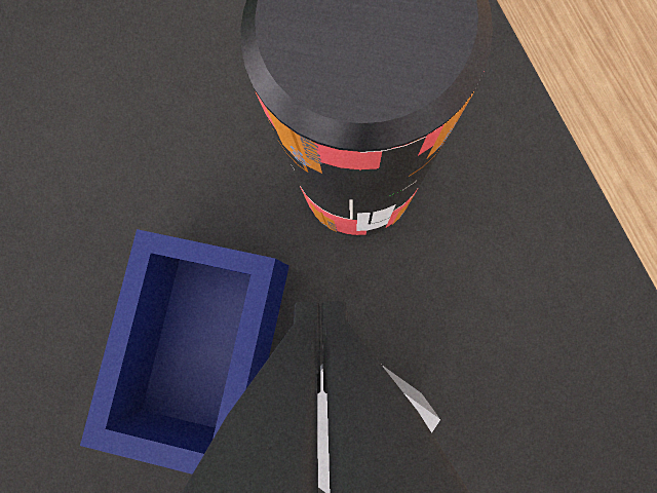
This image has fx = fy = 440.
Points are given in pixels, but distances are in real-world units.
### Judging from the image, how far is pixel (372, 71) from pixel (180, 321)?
16.2 cm

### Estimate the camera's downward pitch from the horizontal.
82 deg

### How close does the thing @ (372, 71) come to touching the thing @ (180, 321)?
2.6 cm

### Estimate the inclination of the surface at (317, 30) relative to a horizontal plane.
0 deg

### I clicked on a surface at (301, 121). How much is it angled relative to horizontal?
45 deg

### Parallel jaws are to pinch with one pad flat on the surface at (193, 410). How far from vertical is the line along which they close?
0 deg

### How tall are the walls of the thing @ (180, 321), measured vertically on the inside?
3.1 cm

